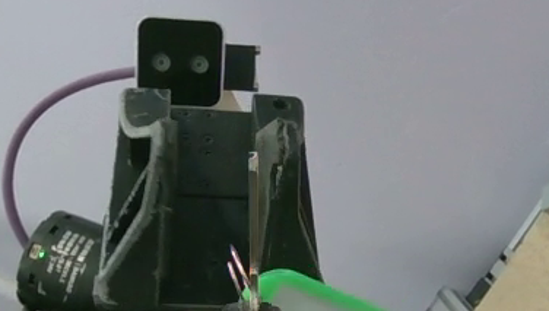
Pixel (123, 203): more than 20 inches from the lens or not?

no

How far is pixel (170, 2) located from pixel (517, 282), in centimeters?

The distance separating pixel (170, 2) and pixel (517, 282) is roughly 52.1 centimeters.

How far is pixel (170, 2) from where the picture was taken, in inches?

From the lens, pixel (170, 2) is about 29.2 inches away.

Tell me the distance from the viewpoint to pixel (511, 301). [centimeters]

From the viewpoint of this photo, pixel (511, 301) is 73.9 centimeters away.

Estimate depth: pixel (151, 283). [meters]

The camera sees pixel (151, 283) at a depth of 0.210 meters.

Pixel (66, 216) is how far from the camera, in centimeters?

Pixel (66, 216) lies at roughly 33.8 centimeters from the camera.

